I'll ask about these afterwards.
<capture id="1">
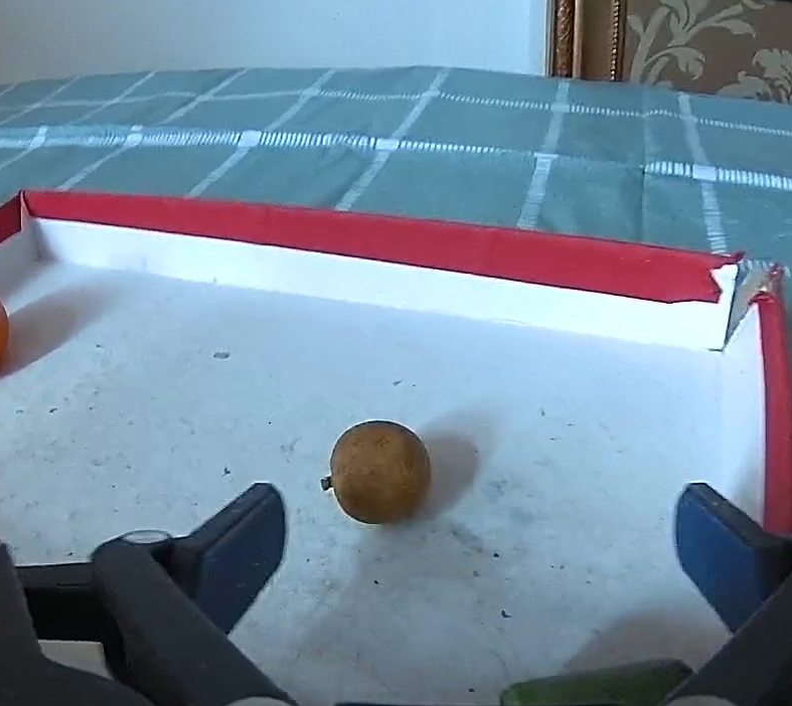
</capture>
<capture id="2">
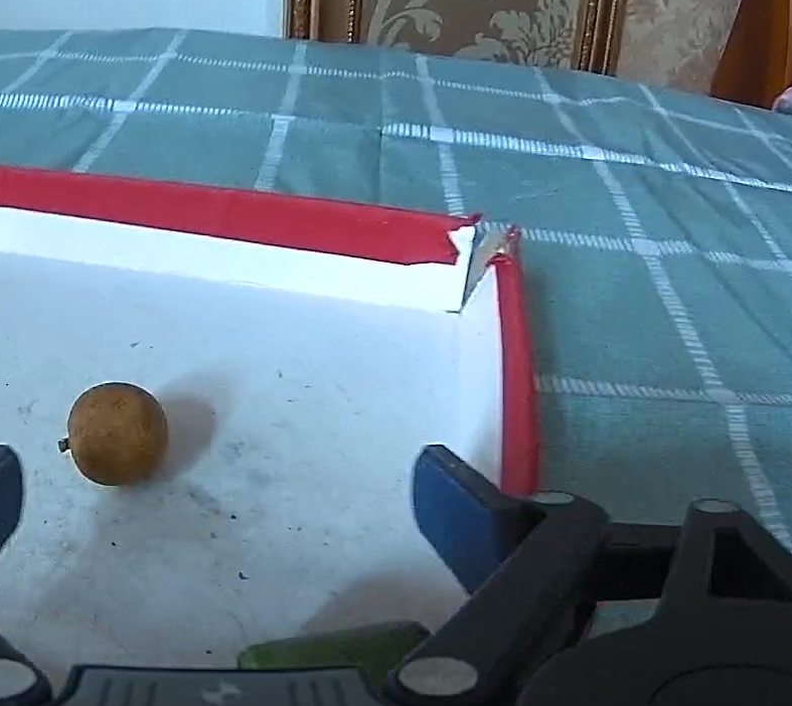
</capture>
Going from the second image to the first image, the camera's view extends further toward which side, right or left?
left

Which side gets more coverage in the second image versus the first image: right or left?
right

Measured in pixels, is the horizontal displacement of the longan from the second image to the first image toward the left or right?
right

